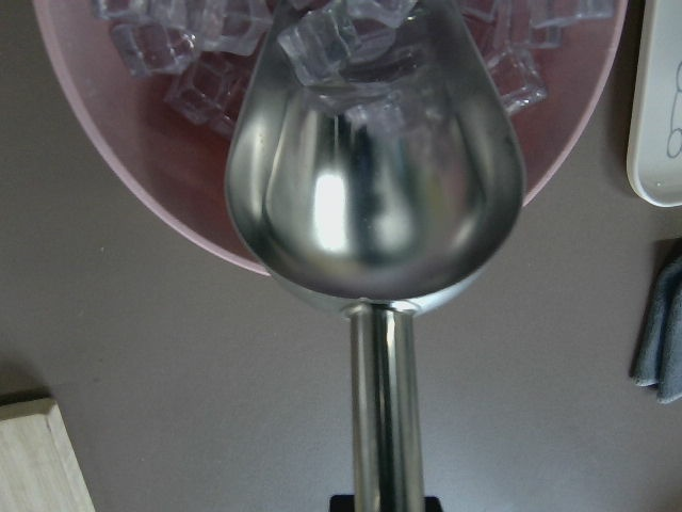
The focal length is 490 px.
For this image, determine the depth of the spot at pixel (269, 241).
12.4 cm
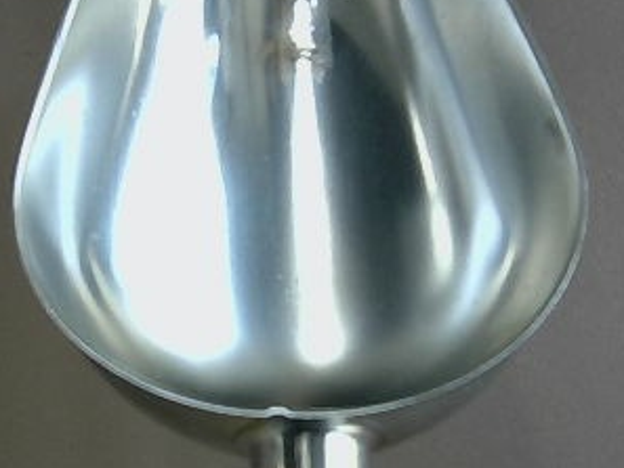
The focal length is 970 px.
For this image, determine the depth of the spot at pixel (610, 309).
26.6 cm
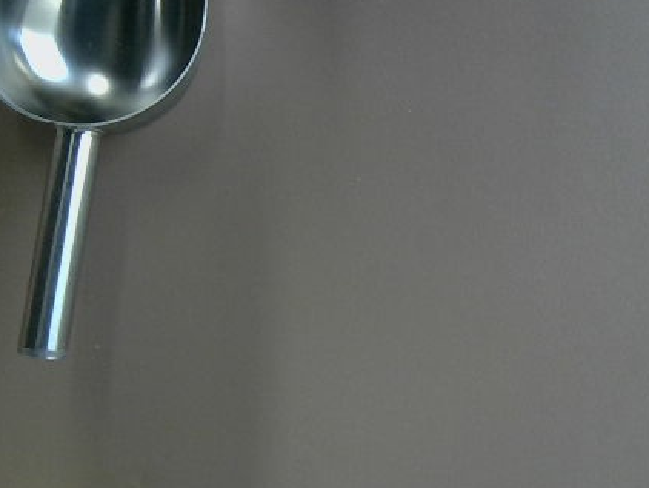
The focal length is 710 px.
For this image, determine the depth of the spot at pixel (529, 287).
33.1 cm
